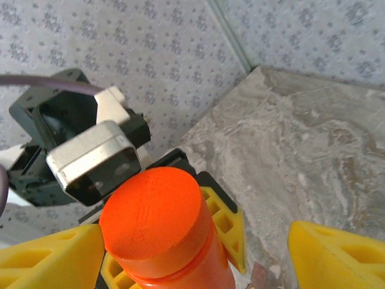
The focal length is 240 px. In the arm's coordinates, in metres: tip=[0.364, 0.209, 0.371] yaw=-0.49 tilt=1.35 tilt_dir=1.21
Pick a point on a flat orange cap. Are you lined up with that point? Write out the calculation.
Flat orange cap: at (154, 210)
Going straight down, the gripper lands at: (196, 233)
Offset right in the picture ≈ -0.015 m
Offset up in the picture ≈ 0.011 m
Picture right, in the arm's axes = (cos(yaw), sin(yaw)) = (cos(-0.49), sin(-0.49)) = (0.882, -0.471)
Picture up, in the arm's axes = (-sin(yaw), cos(yaw)) = (0.471, 0.882)
Move = offset right · picture right + offset up · picture up = -0.015 · (0.882, -0.471) + 0.011 · (0.471, 0.882) = (-0.008, 0.017) m
Target = tip + move = (0.364, 0.209) + (-0.008, 0.017) = (0.356, 0.226) m
Distance to move = √((-0.008)² + 0.017²) = 0.019 m
Lined up (within 0.02 m)? 0.019 < 0.02, so yes
